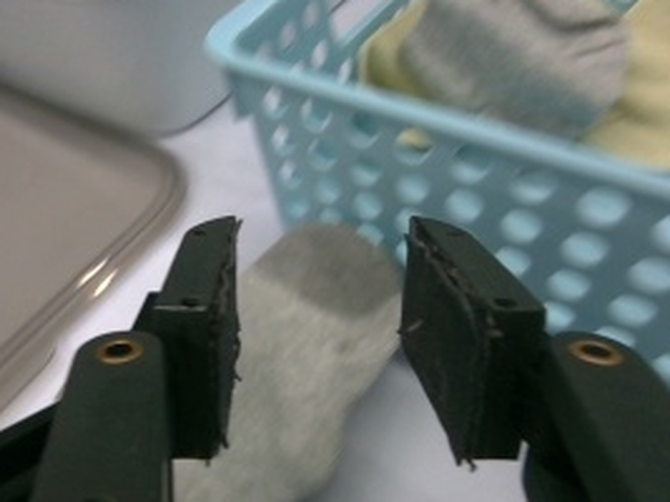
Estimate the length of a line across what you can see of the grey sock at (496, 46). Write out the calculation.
Real span ≈ 7.7 cm
Opposite edges: (417, 25), (622, 81)
Span in the image = √((622 − 417)² + (81 − 25)²) = 213 px
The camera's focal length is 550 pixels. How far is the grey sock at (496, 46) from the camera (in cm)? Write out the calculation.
Distance = focal length × real span / span in the image = 550 × 7.7 / 213 = 19.9 cm
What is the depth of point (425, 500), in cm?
14.6
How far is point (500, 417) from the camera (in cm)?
7.4
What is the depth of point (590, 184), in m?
0.11
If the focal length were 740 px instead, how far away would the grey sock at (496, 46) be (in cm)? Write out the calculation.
Distance = focal length × real span / span in the image = 740 × 7.7 / 213 = 26.8 cm
